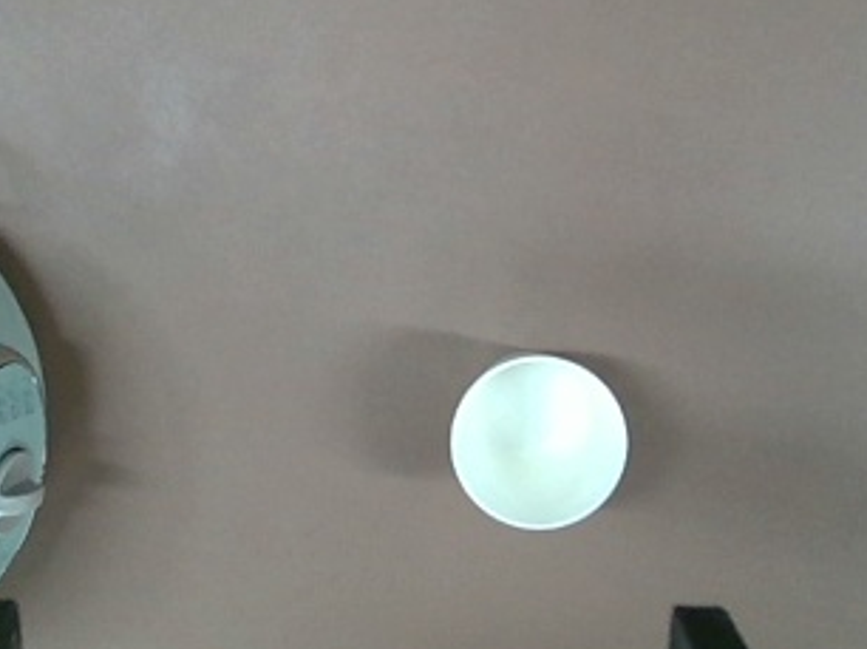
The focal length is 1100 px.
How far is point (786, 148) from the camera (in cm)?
55.1
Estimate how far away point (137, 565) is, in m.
0.578
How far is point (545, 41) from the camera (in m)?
0.553
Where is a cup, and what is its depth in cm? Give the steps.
Pixel: (539, 437)
Opposite edges: (451, 442), (627, 442)
Size in the image = 627 - 451 = 176 px
Real size: about 7.7 cm
Distance = focal length * real size / size in the image = 1100 * 7.7 / 176 = 48.1 cm
